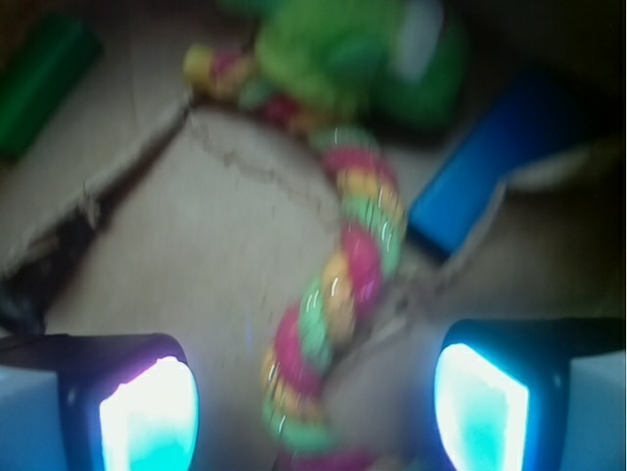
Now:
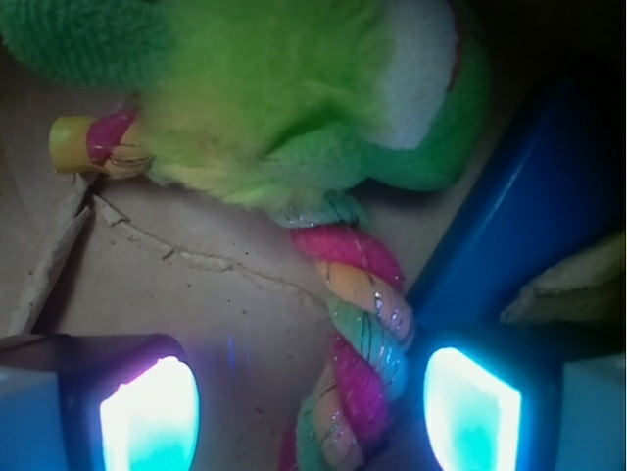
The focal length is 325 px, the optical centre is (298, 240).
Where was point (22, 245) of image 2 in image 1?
[122, 137]
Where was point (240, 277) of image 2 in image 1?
[279, 184]
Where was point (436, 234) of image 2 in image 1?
[431, 172]
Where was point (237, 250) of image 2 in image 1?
[281, 165]
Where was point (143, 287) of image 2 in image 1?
[204, 181]
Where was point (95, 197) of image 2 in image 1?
[189, 112]
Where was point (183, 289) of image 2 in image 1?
[234, 187]
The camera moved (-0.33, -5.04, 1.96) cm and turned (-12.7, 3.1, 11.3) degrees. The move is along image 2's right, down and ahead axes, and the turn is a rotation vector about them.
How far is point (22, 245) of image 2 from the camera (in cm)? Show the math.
In image 1: (122, 137)
Lens distortion: too large to triangulate
Estimated depth ≈ 8.5 cm
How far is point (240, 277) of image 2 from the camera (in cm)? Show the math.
In image 1: (279, 184)
Lens distortion: small
Corrected for the turn = (279, 184) rotated by (12.7, -3.1, -11.3) degrees = (241, 113)
Disparity in y = 113 − 277 = -164 px
Pixels from centre = 113 − 240 = -127 px
Depth = (focal length × move down − pixels from centre × move ahead) ÷ disparity = (325 × (-5.04) − (-127) × 1.96) ÷ (-164) = (-1638 − (-248.92)) ÷ (-164) = -1389.08 ÷ (-164) = 8.5 cm
